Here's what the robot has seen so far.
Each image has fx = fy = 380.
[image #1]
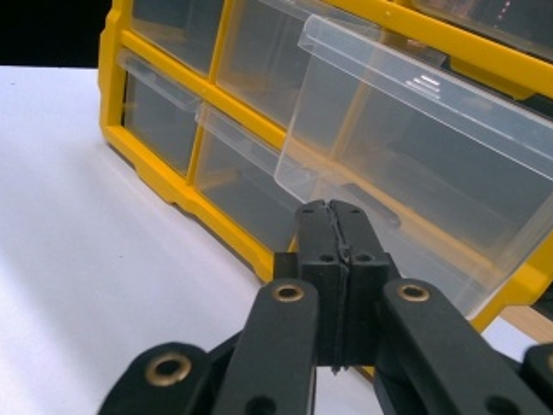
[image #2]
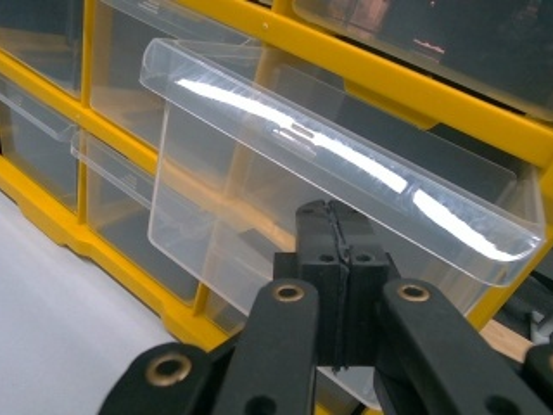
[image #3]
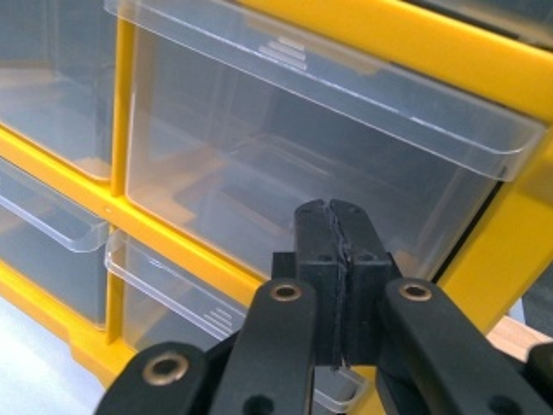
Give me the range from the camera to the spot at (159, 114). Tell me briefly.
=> Depth: 127 millimeters.
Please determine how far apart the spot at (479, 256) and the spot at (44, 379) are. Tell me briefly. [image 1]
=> Roughly 223 millimeters.
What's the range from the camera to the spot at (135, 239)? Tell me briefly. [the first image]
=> Around 304 millimeters.
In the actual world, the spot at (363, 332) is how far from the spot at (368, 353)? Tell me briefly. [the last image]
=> Approximately 5 millimeters.
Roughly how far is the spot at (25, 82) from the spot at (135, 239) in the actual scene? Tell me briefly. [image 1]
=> About 304 millimeters.
